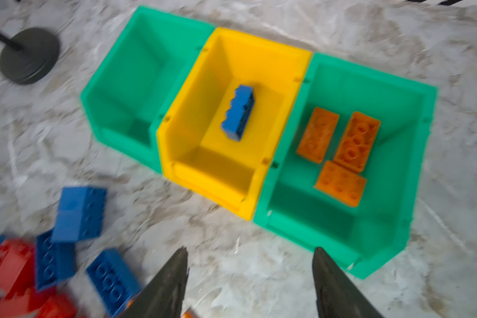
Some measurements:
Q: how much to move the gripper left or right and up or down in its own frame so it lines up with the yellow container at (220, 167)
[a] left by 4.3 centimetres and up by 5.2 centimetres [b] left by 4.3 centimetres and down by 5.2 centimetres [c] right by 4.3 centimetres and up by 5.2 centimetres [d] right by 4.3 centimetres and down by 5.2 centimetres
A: [b] left by 4.3 centimetres and down by 5.2 centimetres
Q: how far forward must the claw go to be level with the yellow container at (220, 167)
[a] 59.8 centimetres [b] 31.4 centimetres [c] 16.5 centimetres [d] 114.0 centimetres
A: [c] 16.5 centimetres
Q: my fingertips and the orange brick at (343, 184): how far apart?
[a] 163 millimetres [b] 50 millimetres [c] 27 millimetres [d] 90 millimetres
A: [a] 163 millimetres
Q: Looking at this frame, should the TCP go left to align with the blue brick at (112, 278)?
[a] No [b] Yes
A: [b] Yes
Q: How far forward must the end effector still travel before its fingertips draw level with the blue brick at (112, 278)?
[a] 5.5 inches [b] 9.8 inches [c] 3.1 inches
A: [c] 3.1 inches
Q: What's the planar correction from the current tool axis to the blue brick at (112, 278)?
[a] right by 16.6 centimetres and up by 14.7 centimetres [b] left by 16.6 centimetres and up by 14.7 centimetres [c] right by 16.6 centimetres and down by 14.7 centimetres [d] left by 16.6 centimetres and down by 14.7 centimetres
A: [d] left by 16.6 centimetres and down by 14.7 centimetres
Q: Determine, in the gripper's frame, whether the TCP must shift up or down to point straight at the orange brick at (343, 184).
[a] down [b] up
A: [a] down
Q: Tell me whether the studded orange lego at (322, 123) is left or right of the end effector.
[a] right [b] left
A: [a] right
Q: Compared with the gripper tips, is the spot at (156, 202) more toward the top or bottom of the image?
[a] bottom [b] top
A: [b] top
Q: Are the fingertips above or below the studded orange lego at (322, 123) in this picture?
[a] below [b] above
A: [a] below
